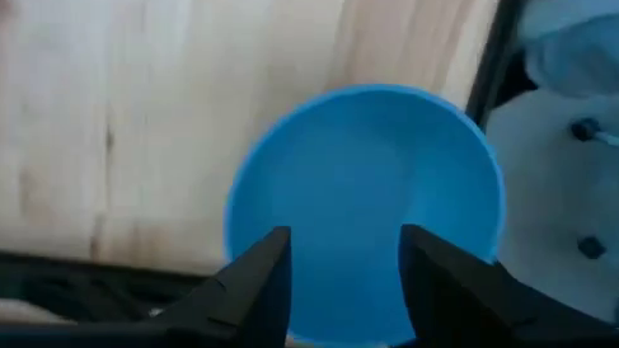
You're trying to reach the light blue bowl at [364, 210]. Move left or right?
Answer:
In the photo, the light blue bowl at [364, 210] is found to the right of the gripper.
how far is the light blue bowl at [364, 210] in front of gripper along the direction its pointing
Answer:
The forward offset of the light blue bowl at [364, 210] from the gripper's fingertips along the tool axis is 15.9 cm.
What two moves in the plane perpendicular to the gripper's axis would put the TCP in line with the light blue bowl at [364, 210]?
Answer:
The sideways and vertical offset from the gripper's axis to the light blue bowl at [364, 210] is 3.5 cm to the right and 6.4 cm down.
